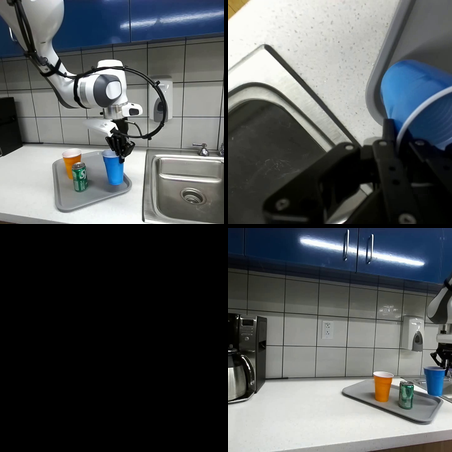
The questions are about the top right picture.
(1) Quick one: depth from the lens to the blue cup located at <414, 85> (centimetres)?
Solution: 16.1 centimetres
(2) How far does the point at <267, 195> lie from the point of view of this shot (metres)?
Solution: 0.552 metres
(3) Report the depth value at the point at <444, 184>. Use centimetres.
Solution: 8.7 centimetres
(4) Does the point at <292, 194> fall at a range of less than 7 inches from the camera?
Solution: yep
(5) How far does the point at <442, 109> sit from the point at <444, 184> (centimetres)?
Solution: 13.6 centimetres
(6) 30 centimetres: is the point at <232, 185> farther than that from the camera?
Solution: yep
